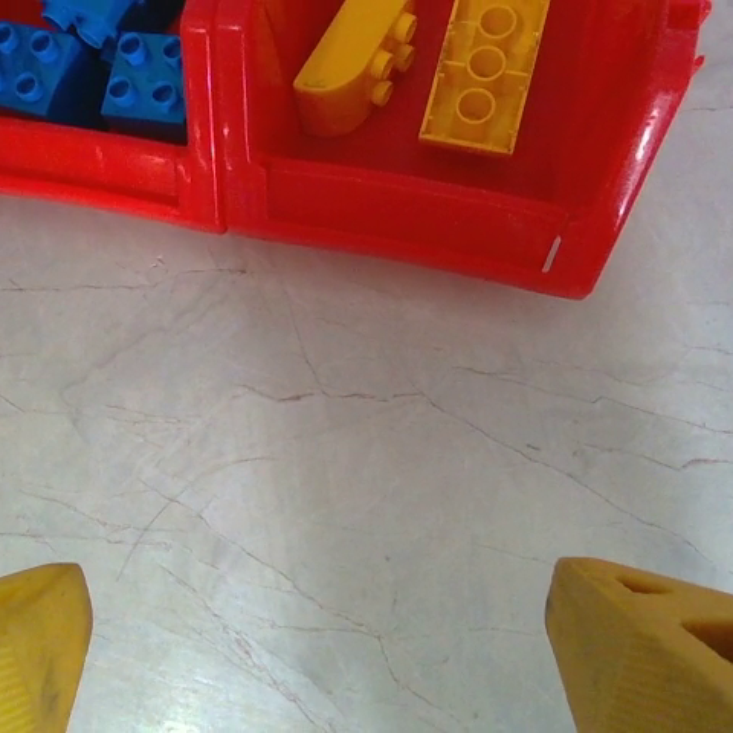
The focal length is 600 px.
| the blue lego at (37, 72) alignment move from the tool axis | 99 mm left, 74 mm up. |
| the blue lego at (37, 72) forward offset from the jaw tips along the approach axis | 169 mm. |
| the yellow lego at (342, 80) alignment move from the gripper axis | 10 mm right, 71 mm up. |
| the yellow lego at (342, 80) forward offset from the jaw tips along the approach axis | 155 mm. |
